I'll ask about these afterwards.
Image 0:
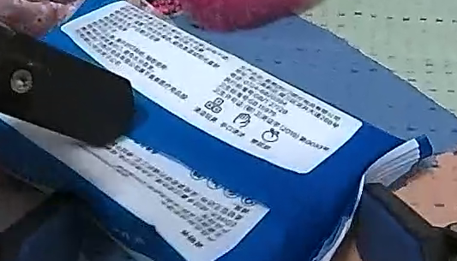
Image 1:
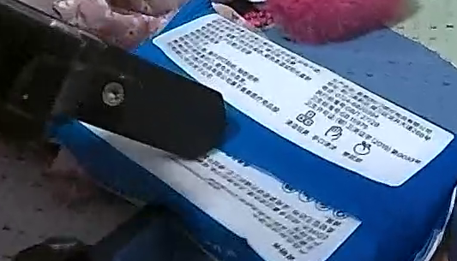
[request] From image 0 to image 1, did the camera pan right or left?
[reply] left
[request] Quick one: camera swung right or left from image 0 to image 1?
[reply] left
